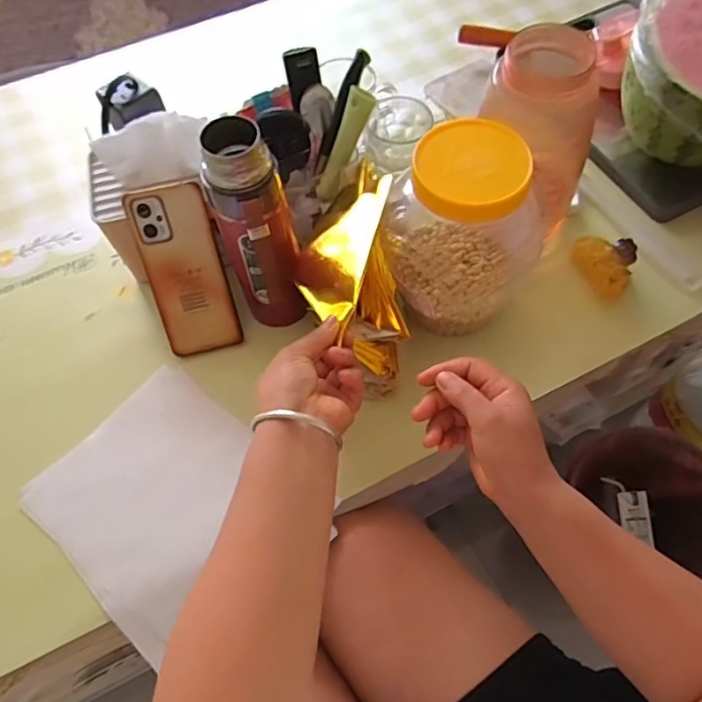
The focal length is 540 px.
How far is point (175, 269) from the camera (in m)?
0.547
